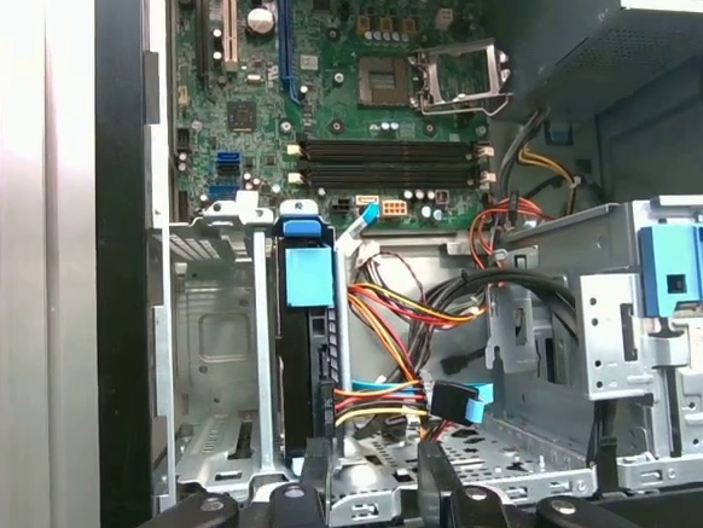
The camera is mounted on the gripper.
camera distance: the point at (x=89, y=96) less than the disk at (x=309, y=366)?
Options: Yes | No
No
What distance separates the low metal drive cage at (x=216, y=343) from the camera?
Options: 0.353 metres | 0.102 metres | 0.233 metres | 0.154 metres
0.353 metres
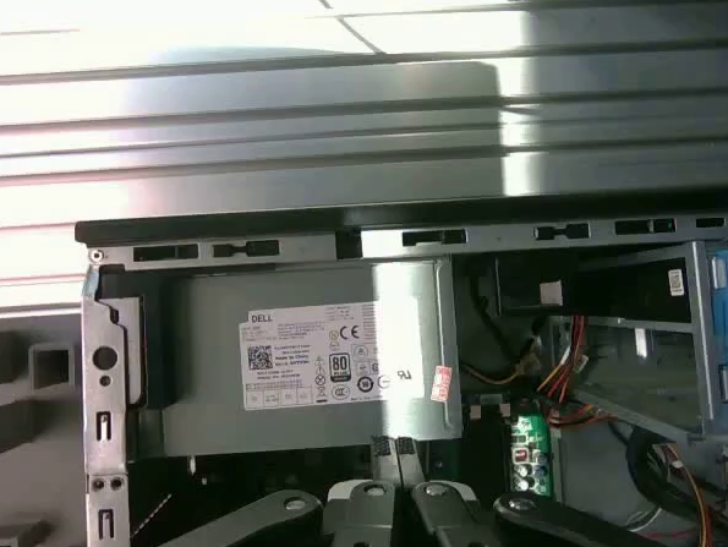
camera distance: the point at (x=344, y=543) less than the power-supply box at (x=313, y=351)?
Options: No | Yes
Yes
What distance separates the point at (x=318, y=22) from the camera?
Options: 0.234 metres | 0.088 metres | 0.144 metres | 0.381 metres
0.381 metres
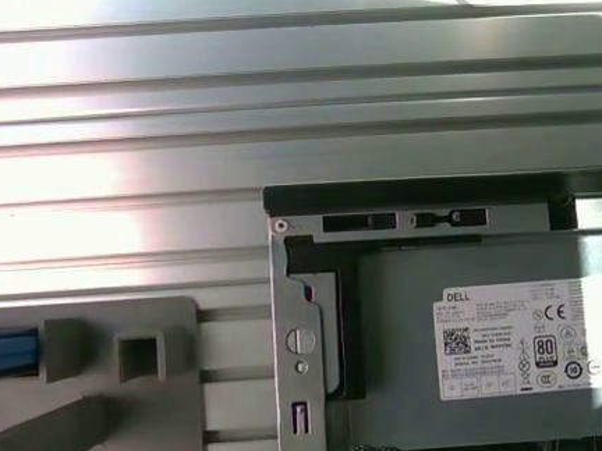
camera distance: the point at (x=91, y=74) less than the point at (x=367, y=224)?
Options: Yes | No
No
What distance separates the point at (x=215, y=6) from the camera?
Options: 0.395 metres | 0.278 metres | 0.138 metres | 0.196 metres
0.395 metres
